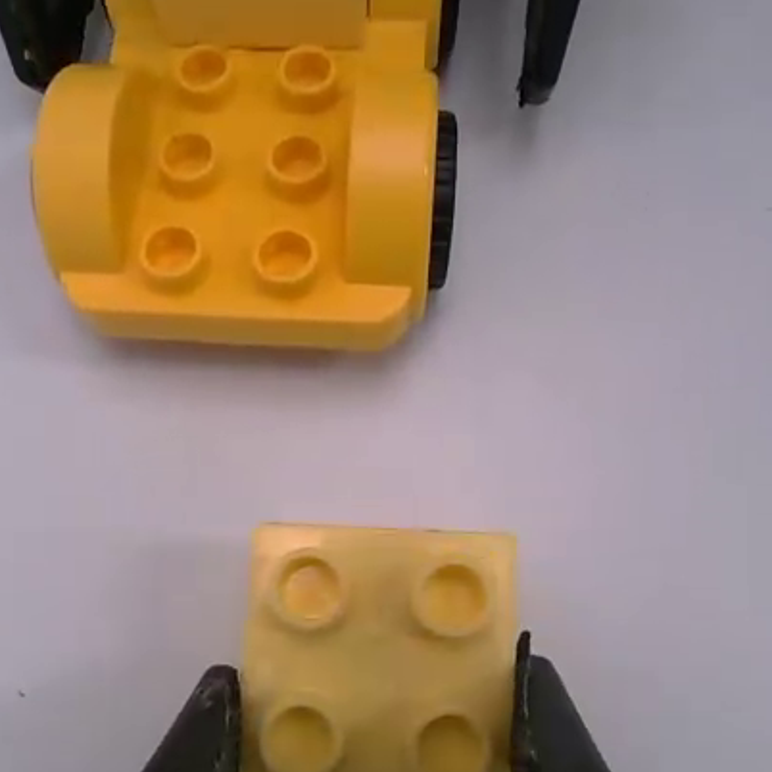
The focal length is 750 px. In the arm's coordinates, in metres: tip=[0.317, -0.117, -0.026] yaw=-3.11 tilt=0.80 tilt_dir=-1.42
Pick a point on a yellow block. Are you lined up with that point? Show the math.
Yellow block: pixel (383, 632)
Going straight down, the gripper lands at: (352, 714)
Gap right in the image: about 0.007 m
Gap up in the image: about 0.009 m
Image right, in the arm's axes = (cos(yaw), sin(yaw)) = (cos(-3.11), sin(-3.11)) = (-1.000, -0.032)
Image up, in the arm's axes = (-sin(yaw), cos(yaw)) = (0.032, -1.000)
Move = gap right * image right + gap up * image up = 0.007 * (-1.000, -0.032) + 0.009 * (0.032, -1.000) = (-0.007, -0.009) m
New position = tip + move = (0.317, -0.117) + (-0.007, -0.009) = (0.310, -0.126) m
Distance to move = sqrt((-0.007)^2 + (-0.009)^2) = 0.011 m
Lined up (within 0.02 m)? 0.011 < 0.02, so yes
